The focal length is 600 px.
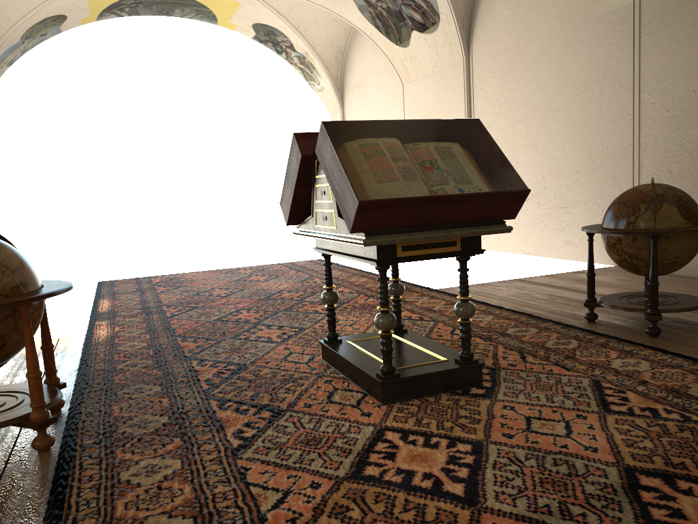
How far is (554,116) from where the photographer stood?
1097 cm

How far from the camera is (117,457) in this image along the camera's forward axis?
3.57 metres

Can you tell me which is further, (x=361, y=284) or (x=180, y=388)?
(x=361, y=284)

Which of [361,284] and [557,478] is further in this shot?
[361,284]

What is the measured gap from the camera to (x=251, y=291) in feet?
31.0

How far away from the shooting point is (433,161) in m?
4.05

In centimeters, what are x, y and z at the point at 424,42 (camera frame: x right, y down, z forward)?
(179, -549, 1434)

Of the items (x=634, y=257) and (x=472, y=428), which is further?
(x=634, y=257)

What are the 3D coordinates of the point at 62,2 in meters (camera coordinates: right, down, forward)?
(-7.72, -7.31, 16.27)

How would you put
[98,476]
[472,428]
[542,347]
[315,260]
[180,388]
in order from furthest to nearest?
[315,260] > [542,347] > [180,388] > [472,428] > [98,476]

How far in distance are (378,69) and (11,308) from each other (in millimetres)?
15569

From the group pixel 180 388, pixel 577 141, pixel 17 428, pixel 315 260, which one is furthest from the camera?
pixel 315 260

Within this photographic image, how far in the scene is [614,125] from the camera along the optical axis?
31.8ft

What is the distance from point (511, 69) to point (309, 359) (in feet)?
29.2

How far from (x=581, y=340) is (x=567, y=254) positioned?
19.5 feet

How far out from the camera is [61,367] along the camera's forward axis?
18.8ft

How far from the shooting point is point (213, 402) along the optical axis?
441cm

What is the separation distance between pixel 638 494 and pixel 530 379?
169 cm

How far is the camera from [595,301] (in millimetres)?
6209

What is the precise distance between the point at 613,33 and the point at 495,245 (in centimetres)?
489

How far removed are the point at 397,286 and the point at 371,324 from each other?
4.43ft

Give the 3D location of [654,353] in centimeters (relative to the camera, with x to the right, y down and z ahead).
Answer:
(250, 65, 496)

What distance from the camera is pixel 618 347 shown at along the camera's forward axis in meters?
5.19
